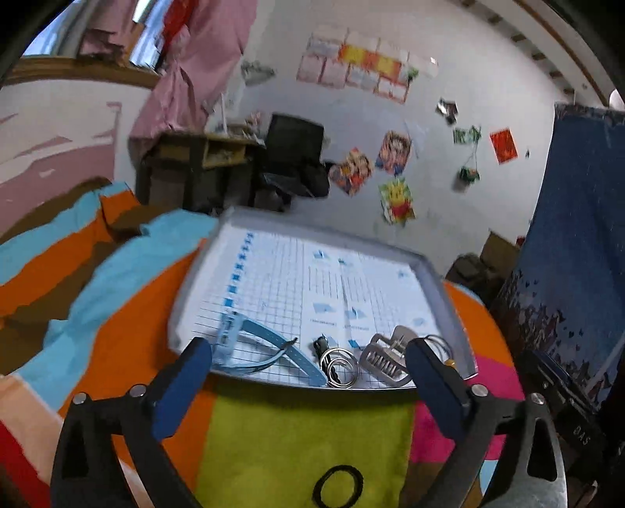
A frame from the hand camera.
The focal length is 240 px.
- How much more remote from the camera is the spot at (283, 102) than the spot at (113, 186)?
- 102.0 centimetres
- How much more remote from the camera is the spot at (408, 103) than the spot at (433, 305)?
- 121.4 centimetres
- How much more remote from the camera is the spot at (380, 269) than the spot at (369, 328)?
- 9.8 centimetres
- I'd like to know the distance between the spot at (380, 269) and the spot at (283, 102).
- 194.4 centimetres
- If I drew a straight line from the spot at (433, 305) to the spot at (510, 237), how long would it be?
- 258.7 centimetres
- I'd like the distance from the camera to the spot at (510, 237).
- 192.1 centimetres
